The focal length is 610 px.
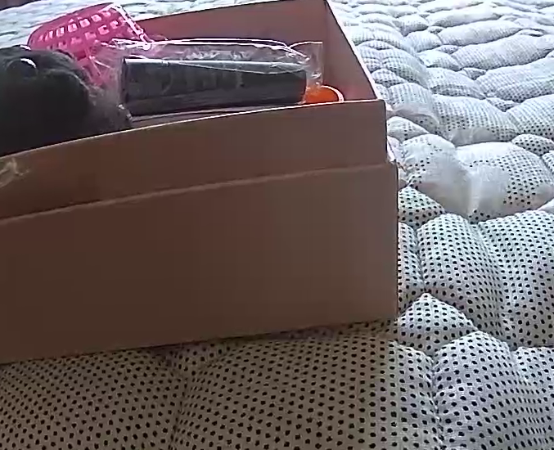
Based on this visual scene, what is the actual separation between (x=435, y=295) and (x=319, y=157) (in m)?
0.065

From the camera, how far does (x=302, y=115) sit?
0.146 m

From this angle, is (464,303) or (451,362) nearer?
(451,362)

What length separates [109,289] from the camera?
16.5 centimetres

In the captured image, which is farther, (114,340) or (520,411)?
(114,340)

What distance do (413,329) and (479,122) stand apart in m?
0.175

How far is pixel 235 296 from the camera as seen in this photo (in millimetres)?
168

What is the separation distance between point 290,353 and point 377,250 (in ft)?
0.122

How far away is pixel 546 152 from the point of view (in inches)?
10.86

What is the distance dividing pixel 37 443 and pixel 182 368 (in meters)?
0.047

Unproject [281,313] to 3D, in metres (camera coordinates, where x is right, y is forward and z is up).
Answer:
(0.001, 0.171, -0.025)

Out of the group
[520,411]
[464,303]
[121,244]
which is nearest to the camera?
[520,411]

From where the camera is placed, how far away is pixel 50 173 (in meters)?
0.148

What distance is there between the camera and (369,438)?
132 millimetres

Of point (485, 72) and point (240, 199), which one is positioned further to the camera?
point (485, 72)

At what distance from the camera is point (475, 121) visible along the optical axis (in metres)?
0.310

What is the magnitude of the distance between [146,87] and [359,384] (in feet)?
0.433

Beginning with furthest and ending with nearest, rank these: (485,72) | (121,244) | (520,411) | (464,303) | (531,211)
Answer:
(485,72), (531,211), (464,303), (121,244), (520,411)

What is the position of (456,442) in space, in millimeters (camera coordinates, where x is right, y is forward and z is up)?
(40, 126, -48)

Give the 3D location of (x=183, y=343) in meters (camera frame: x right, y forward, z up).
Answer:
(-0.028, 0.178, -0.034)

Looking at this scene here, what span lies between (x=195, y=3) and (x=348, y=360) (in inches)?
27.53

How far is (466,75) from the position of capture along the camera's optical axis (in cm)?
40.5

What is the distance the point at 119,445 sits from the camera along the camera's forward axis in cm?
14.7
